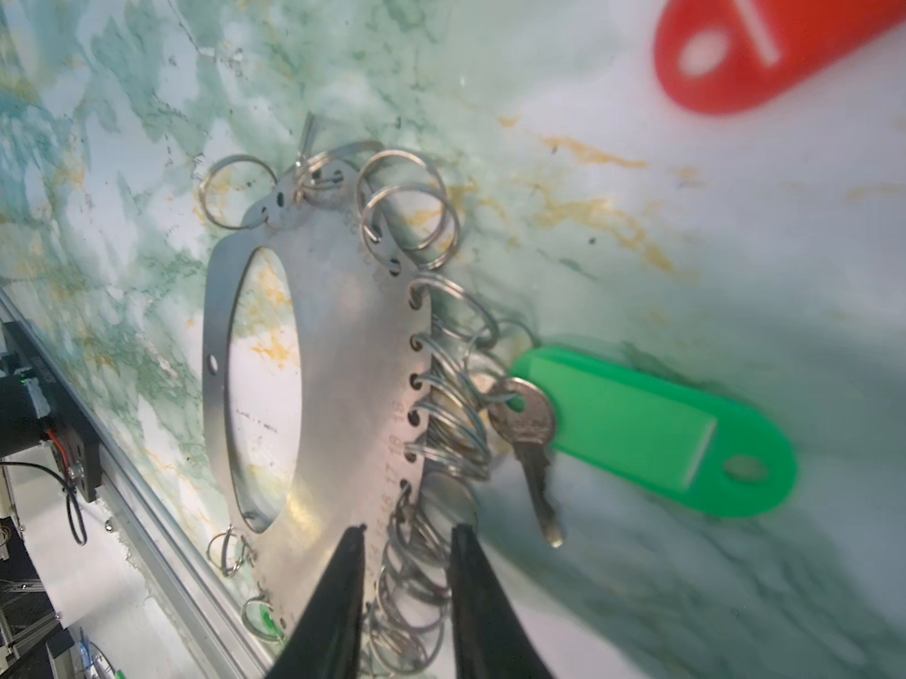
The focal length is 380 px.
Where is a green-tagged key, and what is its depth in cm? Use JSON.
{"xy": [678, 439], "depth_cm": 7.0}
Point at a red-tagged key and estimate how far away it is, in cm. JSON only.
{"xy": [734, 50], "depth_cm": 5.5}
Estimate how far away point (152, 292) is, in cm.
19.0
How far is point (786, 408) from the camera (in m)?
0.06
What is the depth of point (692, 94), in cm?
6.0
